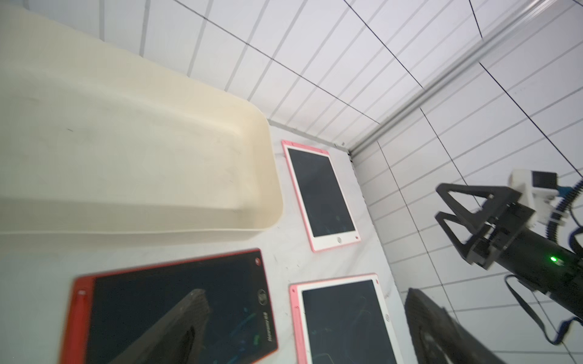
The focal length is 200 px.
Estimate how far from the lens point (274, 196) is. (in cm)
It's about 36.1 centimetres away.
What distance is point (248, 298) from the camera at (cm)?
31.0 centimetres, roughly.
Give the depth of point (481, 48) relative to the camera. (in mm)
It's 522 millimetres away.
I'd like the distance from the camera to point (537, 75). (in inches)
It's about 17.6 inches away.
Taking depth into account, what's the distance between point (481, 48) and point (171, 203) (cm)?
Somewhere around 77.2 centimetres.
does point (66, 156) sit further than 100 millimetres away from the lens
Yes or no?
Yes
